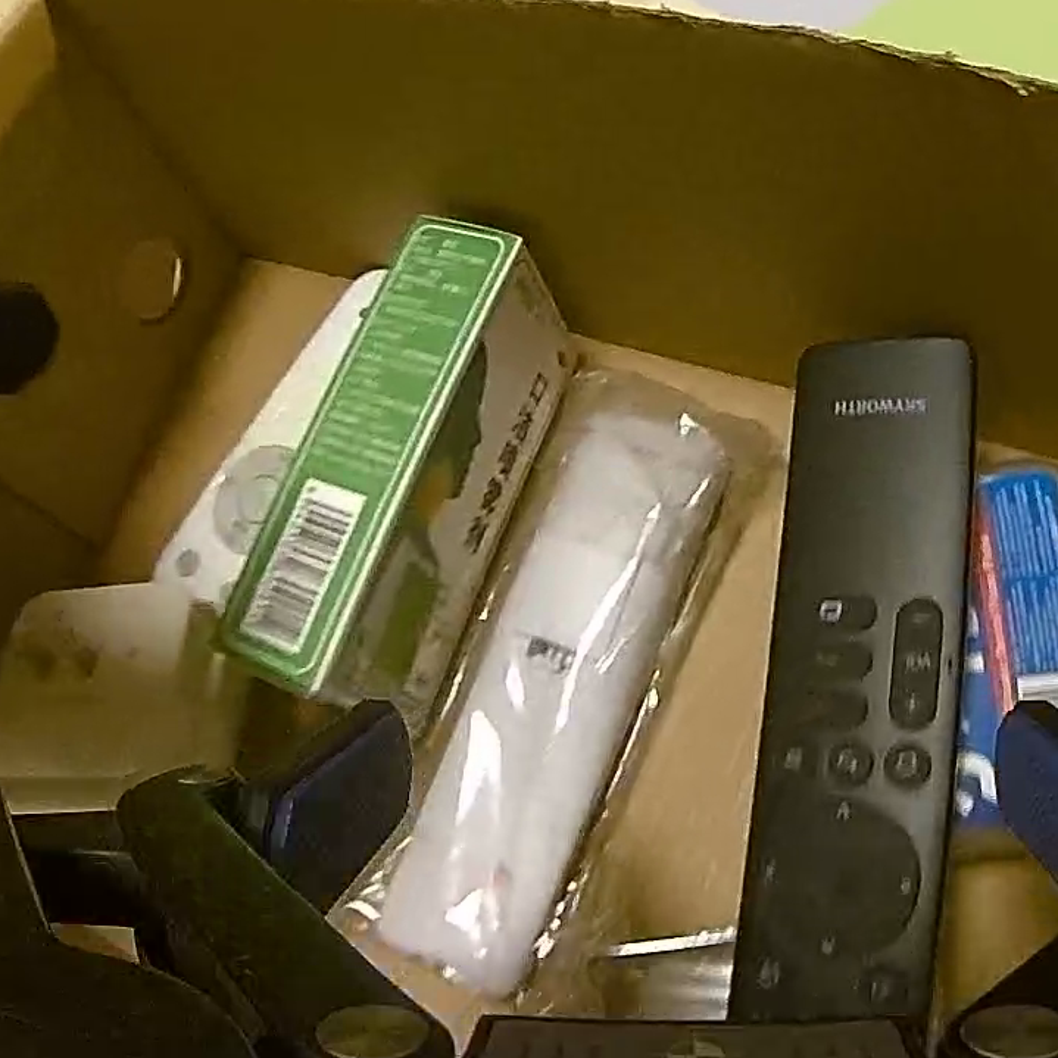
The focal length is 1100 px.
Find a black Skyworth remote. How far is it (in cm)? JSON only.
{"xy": [852, 673], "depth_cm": 20.9}
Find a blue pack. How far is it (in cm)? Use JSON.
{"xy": [1036, 599], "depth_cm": 22.4}
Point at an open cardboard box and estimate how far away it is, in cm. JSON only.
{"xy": [845, 143], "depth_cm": 18.9}
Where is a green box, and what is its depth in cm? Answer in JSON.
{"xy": [389, 452], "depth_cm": 23.4}
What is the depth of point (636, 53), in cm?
18.8
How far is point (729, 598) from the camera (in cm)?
26.8
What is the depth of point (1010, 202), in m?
0.187
